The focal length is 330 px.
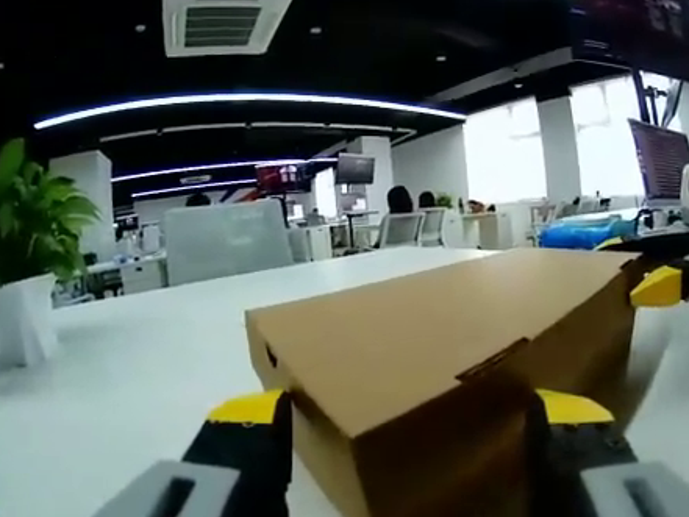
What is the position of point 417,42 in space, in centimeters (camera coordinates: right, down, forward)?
(73.7, -247.4, 312.7)

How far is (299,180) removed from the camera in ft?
11.76

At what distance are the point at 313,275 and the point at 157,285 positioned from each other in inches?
96.40

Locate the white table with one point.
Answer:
[99,405]

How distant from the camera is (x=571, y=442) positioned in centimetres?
6.0

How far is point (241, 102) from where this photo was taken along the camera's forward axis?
13.921 feet

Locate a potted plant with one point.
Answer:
(13, 241)

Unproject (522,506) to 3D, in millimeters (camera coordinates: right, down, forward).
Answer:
(81, 126, 111)

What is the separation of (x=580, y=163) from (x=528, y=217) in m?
1.24

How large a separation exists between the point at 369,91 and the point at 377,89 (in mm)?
120

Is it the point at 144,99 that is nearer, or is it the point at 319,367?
the point at 319,367

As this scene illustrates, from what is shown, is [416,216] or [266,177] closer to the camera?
[416,216]

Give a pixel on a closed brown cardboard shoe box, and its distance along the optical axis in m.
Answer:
(450, 342), 0.126 m

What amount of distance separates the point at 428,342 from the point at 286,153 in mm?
6505

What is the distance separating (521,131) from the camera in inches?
178.46

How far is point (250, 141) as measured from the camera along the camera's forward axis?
5.79 meters

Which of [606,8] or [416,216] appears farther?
[416,216]

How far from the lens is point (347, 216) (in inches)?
155.41

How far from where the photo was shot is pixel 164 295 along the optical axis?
32.12 inches

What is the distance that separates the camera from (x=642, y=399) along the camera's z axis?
0.15 m
